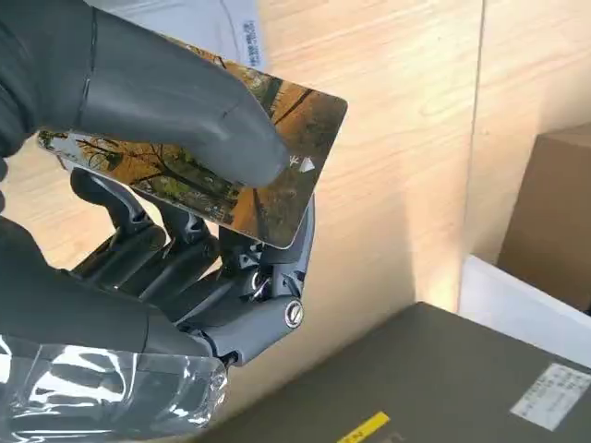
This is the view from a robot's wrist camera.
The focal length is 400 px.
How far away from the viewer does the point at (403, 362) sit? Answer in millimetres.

389mm, roughly.

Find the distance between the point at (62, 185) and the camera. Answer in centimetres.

It's about 23.7cm away.

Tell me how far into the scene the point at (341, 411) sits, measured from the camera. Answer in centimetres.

The depth is 36.1cm.

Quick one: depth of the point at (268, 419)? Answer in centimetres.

Roughly 38.1cm.

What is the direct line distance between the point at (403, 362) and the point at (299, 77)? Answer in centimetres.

Roughly 28.0cm in a straight line.

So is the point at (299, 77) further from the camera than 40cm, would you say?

no

